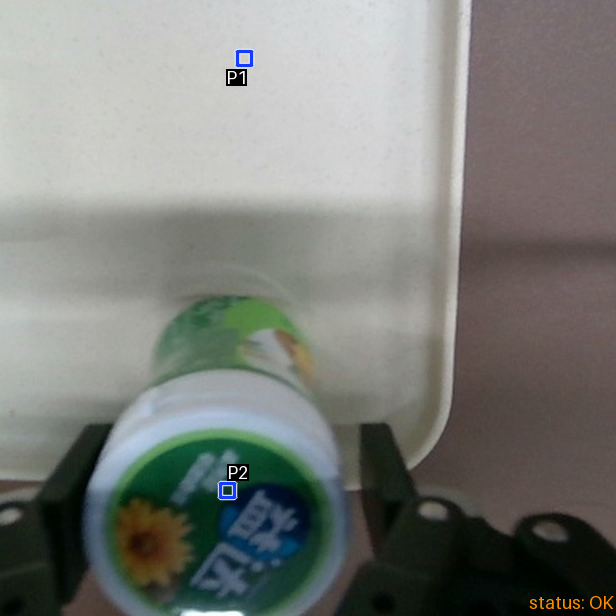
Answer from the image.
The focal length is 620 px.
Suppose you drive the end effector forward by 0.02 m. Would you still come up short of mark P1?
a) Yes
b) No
a
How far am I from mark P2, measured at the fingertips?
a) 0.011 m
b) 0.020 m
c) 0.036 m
c
